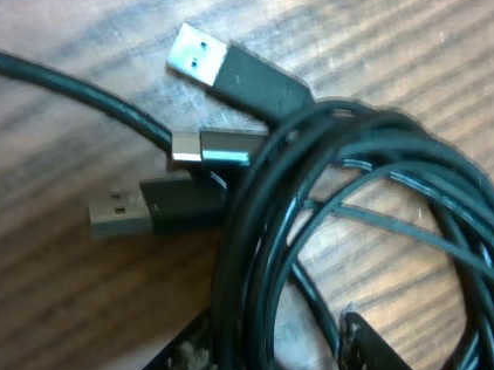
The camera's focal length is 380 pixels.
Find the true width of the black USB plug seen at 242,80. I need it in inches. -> Approx. 0.6 in
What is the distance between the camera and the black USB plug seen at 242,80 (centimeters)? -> Approx. 10.5 cm
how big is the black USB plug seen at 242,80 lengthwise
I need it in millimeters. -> Approx. 38 mm
